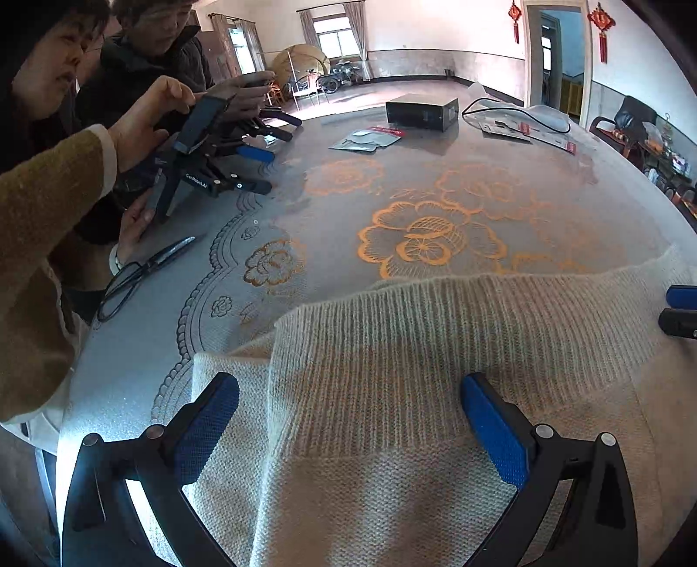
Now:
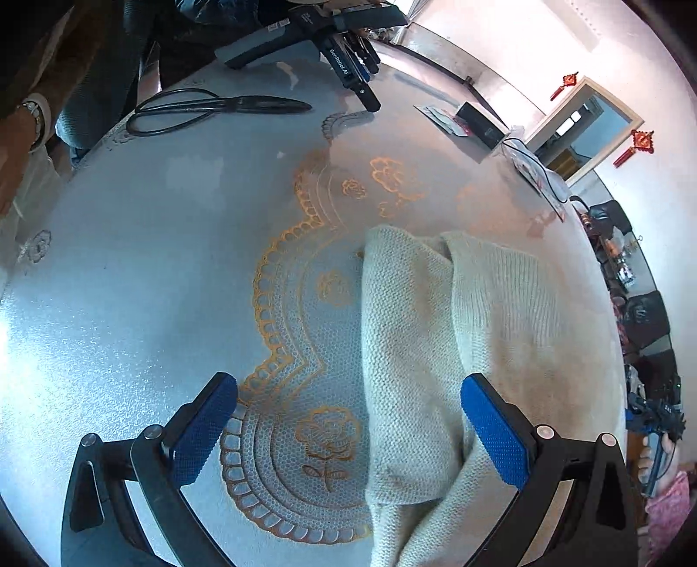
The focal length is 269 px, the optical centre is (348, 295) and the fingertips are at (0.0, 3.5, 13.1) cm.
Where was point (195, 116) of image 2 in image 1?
[128, 290]
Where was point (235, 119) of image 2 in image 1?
[151, 280]
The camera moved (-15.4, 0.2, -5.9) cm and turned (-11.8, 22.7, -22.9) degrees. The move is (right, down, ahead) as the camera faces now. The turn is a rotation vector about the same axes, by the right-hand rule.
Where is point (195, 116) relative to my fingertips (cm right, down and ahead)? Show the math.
In image 1: (128, 290)
Lens distortion: too large to triangulate
Depth: about 16.7 cm
Right of the camera: about -13.3 cm
Down from the camera: about -15.6 cm
Offset = (right, down, depth) - fingertips = (-13.3, -15.6, 16.7) - (0.0, 3.5, 13.1) = (-13.3, -19.1, 3.6) cm
Is that point where the fingertips would close? no
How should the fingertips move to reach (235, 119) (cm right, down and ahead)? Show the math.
In image 1: (151, 280)
Lens distortion: too large to triangulate
Depth: about 18.1 cm
Right of the camera: about -9.8 cm
Down from the camera: about -15.2 cm
Offset = (right, down, depth) - fingertips = (-9.8, -15.2, 18.1) - (0.0, 3.5, 13.1) = (-9.8, -18.7, 5.0) cm
Is that point where the fingertips would close? no
